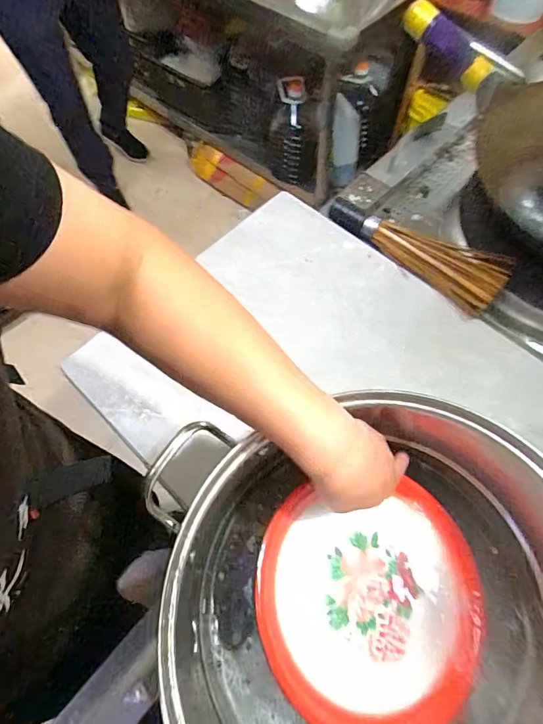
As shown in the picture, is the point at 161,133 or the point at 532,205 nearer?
the point at 532,205

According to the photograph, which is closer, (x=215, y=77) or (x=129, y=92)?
(x=215, y=77)

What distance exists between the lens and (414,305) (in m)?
0.648

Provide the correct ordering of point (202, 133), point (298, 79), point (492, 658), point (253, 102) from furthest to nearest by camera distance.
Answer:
point (202, 133)
point (253, 102)
point (298, 79)
point (492, 658)

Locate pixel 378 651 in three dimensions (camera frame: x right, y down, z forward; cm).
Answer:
(10.4, 28.1, 41.0)

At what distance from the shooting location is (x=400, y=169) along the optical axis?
0.785 meters

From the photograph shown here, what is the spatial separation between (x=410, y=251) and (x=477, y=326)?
157 millimetres

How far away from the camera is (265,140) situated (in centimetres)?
158.1

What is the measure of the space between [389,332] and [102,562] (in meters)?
0.489

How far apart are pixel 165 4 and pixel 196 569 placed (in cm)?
173.3

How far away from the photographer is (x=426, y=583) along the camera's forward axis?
1.471ft

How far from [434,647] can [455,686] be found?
0.111 ft

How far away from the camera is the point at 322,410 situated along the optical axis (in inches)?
13.01

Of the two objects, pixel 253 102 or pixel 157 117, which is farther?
pixel 157 117

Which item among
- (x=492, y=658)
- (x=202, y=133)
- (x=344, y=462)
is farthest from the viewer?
(x=202, y=133)

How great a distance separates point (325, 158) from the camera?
1.471 metres

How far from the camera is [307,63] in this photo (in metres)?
1.211

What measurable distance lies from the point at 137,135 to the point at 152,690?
6.621 ft

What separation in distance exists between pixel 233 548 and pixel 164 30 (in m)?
1.779

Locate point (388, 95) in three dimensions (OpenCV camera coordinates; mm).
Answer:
(394, -896, 1420)

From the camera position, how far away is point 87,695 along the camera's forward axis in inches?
18.85

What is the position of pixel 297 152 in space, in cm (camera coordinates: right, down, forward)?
(9.3, -75.1, 151.6)

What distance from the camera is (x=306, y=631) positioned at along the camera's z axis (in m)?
0.396
